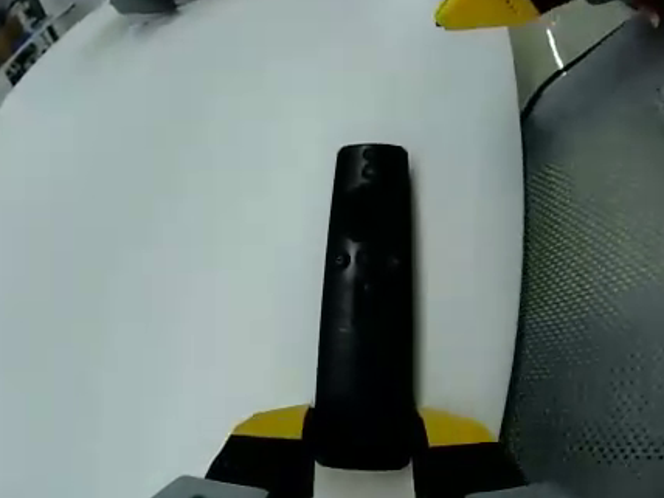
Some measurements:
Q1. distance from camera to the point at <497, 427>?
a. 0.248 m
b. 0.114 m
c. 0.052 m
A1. b

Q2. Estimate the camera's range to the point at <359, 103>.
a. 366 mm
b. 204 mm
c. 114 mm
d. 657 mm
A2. b

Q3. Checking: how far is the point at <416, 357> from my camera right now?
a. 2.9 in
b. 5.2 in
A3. b

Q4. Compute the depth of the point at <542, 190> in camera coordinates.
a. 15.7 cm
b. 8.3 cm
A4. a

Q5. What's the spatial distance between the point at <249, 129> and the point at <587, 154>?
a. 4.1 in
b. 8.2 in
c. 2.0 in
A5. b

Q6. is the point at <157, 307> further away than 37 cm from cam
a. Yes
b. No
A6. b

